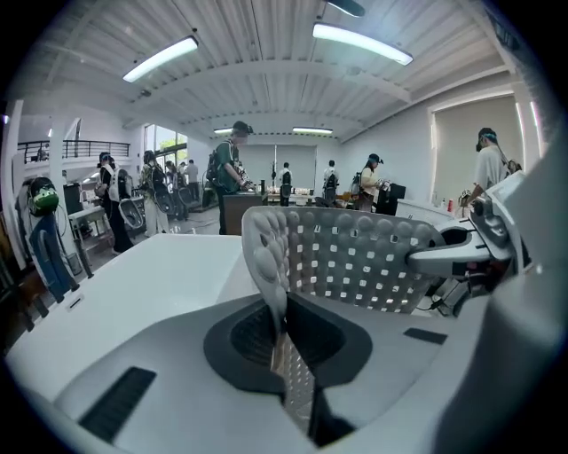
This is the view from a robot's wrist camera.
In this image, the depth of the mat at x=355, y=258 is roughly 16cm.
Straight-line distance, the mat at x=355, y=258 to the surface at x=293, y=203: 541cm.
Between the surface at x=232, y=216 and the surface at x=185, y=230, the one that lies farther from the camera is the surface at x=185, y=230.
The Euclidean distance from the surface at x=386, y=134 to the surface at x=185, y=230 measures 512cm.
